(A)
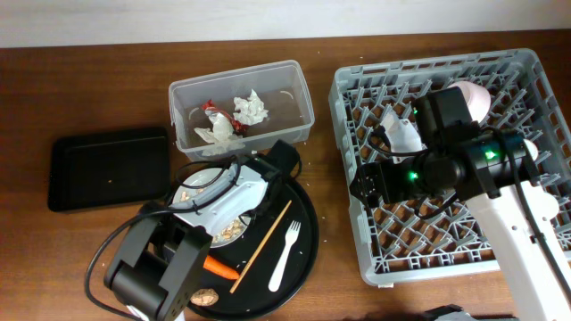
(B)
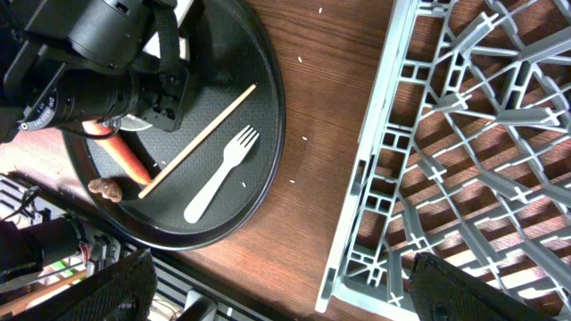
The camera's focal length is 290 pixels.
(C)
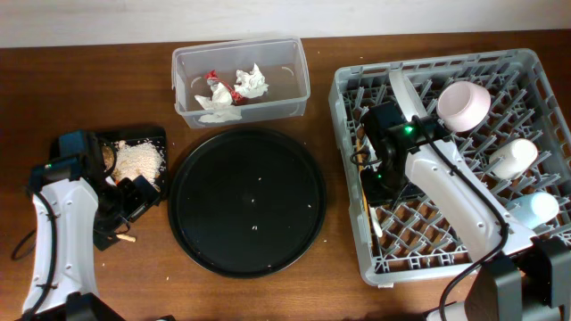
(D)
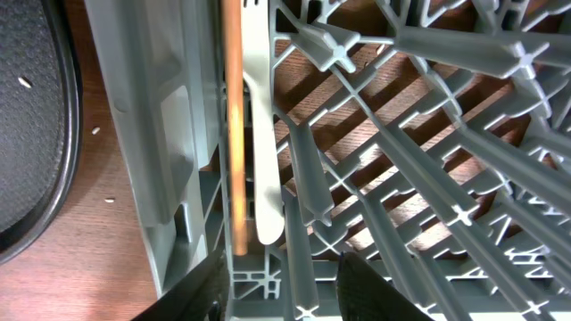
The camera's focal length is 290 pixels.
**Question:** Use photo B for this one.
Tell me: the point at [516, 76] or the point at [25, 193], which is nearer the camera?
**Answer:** the point at [516, 76]

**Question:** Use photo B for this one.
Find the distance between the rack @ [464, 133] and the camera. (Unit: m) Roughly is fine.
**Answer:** 0.28 m

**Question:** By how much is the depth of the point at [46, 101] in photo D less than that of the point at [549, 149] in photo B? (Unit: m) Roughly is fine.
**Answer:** 0.09 m

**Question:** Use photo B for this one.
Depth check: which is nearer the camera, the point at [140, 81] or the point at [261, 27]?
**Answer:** the point at [140, 81]

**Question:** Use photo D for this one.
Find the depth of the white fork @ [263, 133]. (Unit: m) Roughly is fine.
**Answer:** 0.16 m

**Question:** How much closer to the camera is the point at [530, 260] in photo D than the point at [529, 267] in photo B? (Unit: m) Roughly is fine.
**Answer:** 0.05 m

